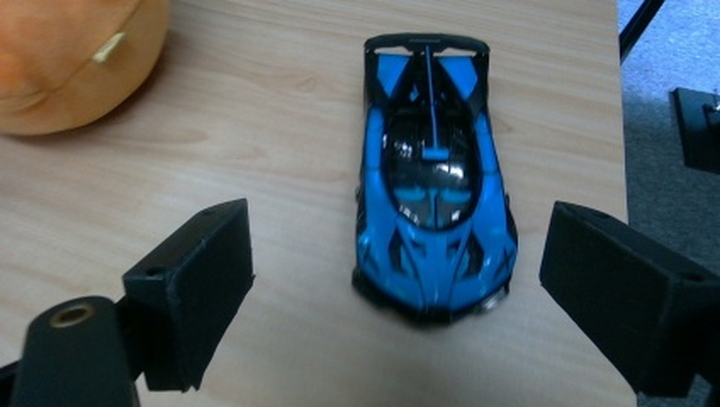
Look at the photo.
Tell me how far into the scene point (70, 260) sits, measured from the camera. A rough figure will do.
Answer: 17 cm
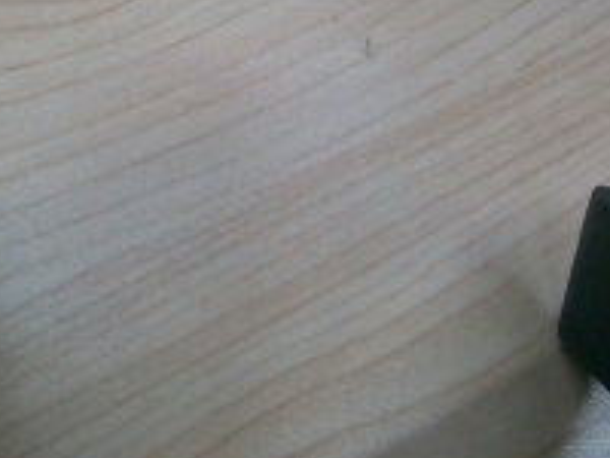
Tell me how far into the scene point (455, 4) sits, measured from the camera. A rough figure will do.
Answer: 13 cm
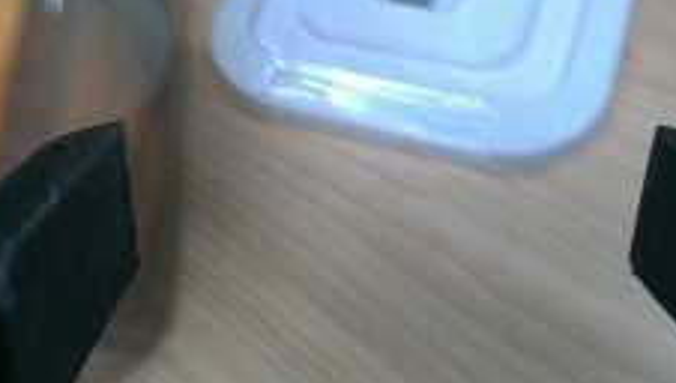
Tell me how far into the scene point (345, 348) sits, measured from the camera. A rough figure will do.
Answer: 23 cm
